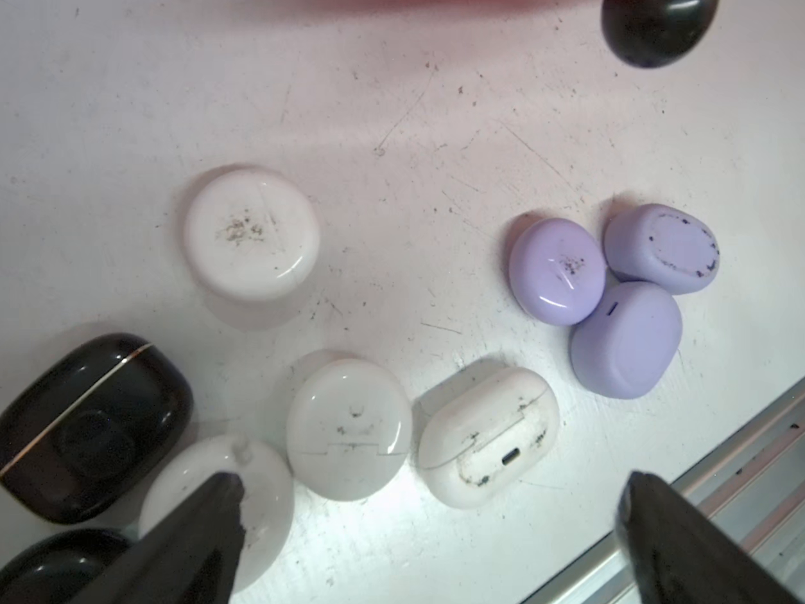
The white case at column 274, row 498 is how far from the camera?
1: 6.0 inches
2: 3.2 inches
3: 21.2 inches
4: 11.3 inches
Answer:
1
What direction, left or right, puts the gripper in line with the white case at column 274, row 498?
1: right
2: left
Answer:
2
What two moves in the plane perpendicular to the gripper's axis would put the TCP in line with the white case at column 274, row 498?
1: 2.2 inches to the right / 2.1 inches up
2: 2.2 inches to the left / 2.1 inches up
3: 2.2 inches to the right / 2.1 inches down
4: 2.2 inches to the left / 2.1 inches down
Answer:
4
